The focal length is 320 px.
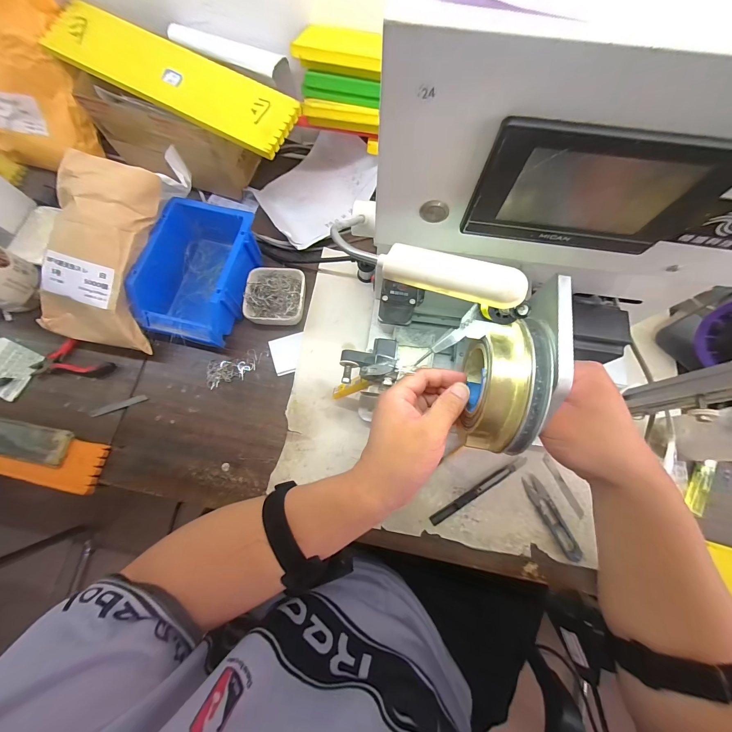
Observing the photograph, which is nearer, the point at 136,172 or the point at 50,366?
the point at 136,172

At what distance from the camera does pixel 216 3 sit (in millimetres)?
403

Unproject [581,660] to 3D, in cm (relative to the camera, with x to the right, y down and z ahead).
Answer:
(19.8, 27.1, 29.4)

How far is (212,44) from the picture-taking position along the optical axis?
0.420 meters

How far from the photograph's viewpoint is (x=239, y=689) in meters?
0.228

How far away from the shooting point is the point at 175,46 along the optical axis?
407 mm

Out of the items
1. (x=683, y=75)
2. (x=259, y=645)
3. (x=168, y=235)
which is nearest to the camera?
(x=683, y=75)

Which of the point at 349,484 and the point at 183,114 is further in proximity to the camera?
the point at 183,114

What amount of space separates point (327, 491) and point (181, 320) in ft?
1.025

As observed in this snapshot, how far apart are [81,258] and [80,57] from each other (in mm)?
275

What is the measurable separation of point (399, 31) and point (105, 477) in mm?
531

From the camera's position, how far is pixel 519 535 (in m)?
0.391

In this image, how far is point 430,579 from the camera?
0.511 m

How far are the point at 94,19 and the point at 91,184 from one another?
25.1 cm

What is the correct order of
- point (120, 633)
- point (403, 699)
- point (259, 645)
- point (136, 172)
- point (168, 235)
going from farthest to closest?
1. point (168, 235)
2. point (136, 172)
3. point (403, 699)
4. point (259, 645)
5. point (120, 633)

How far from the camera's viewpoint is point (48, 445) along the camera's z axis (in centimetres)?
40.5

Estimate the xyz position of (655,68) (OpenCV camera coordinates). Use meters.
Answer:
(0.127, -0.130, 0.140)

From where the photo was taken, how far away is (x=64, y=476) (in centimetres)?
39.8

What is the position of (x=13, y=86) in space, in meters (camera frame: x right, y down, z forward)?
(-0.495, -0.392, 0.448)

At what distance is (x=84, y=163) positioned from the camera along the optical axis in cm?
36.8

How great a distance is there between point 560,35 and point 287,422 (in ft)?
1.346

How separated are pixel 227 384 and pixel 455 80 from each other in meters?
0.408

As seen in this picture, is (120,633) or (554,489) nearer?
(120,633)
